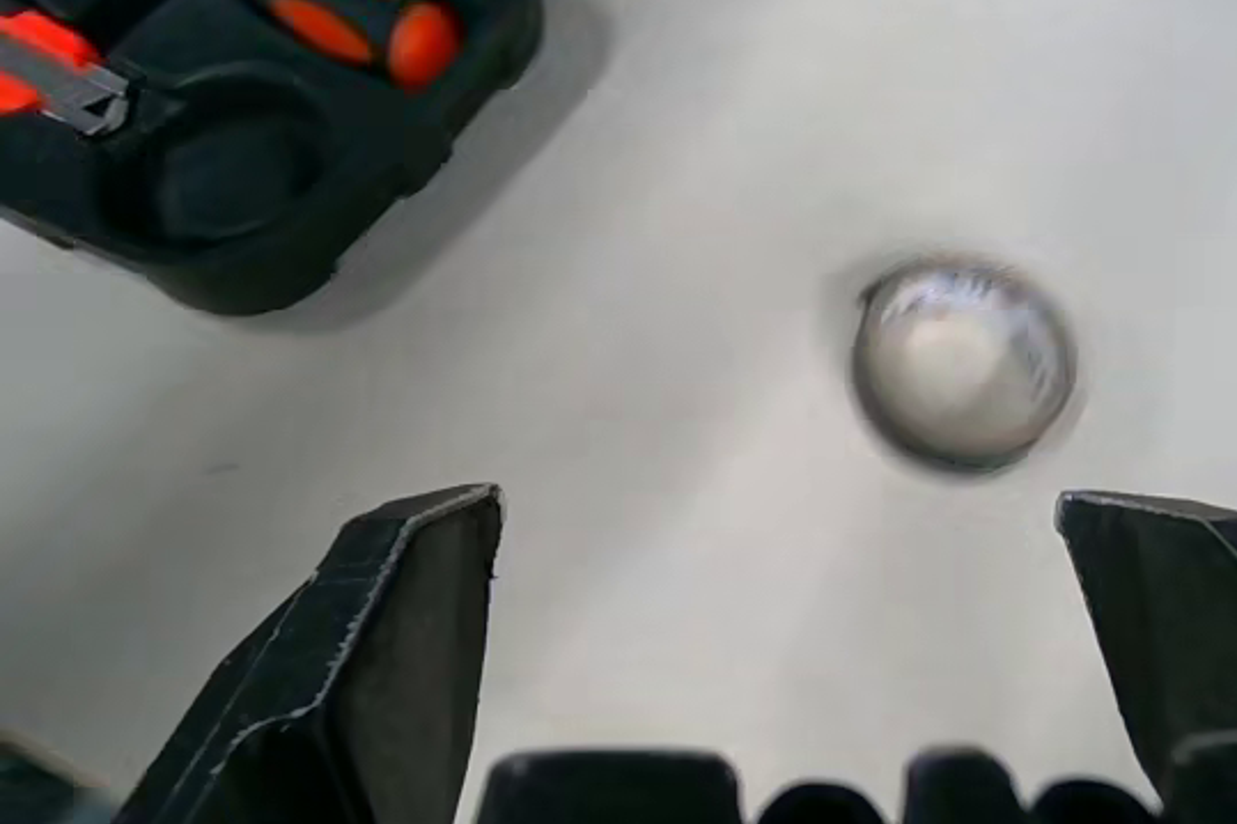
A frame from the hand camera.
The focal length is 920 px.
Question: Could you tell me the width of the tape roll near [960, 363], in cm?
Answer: Roughly 5.1 centimeters.

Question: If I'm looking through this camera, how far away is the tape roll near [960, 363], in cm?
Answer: Roughly 21.6 centimeters.

